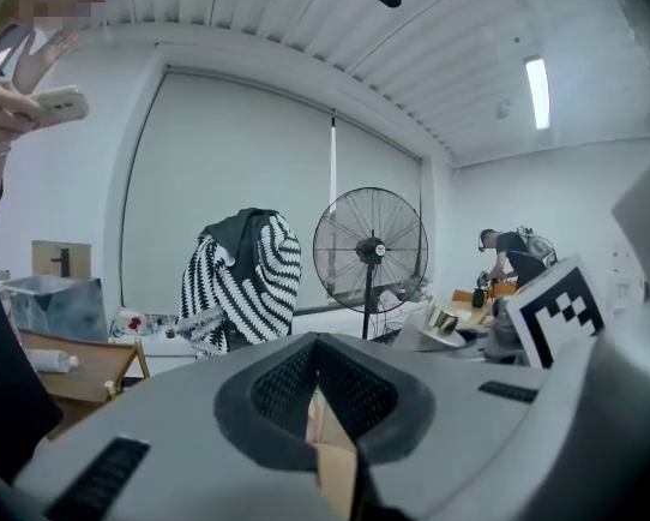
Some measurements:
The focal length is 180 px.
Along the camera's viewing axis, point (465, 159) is 8.2 feet out.
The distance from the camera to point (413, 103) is 5.4 feet.
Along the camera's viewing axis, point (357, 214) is 3.5 feet out.
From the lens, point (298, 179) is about 4.8 feet away.
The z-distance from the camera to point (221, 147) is 3.6 feet.
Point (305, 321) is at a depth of 5.2 feet.
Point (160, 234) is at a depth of 3.1 feet.
